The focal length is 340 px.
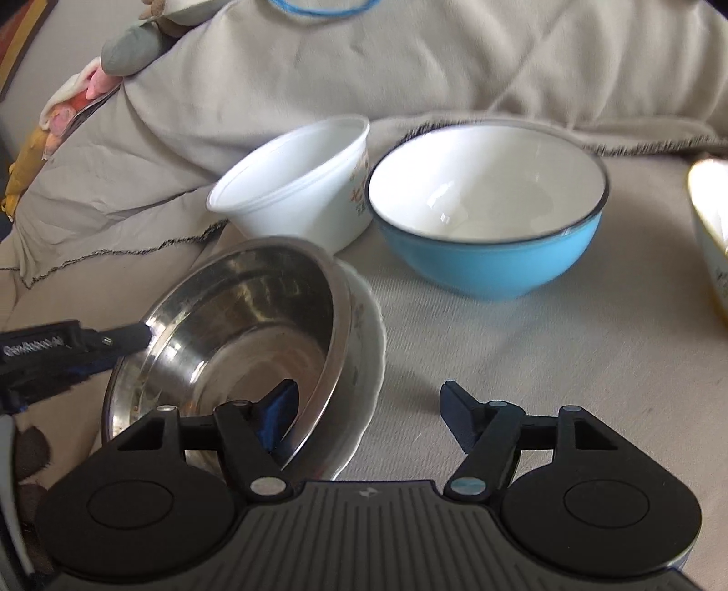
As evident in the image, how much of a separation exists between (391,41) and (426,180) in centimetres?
24.8

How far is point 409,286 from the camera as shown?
8.90 inches

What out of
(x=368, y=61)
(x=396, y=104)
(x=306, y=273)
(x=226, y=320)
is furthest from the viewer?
(x=396, y=104)

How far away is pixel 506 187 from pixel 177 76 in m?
0.478

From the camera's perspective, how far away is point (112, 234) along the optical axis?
562mm

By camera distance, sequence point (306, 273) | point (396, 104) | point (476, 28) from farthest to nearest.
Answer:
point (396, 104) → point (476, 28) → point (306, 273)

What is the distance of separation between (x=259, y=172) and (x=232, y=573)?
0.320m

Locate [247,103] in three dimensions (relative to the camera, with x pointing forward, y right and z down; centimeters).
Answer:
(38.6, -16.8, -28.2)

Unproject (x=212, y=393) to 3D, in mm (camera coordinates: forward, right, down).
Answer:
(167, -85, 46)

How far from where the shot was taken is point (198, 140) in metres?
0.415

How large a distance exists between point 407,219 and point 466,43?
10.87 inches

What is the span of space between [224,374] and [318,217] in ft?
0.410

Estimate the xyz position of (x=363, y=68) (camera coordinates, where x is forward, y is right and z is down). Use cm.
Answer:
(34.3, -0.7, -29.3)

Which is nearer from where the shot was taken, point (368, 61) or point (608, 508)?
point (608, 508)

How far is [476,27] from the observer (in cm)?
27.1

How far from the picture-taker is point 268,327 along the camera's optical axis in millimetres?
175

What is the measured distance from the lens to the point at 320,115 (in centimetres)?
39.7

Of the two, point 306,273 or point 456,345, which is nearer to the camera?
point 306,273

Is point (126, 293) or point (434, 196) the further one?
point (126, 293)

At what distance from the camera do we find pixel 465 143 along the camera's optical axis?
8.36 inches

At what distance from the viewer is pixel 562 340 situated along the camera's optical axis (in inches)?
6.59

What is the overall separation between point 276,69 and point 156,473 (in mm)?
469

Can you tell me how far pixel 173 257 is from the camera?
1.325 ft
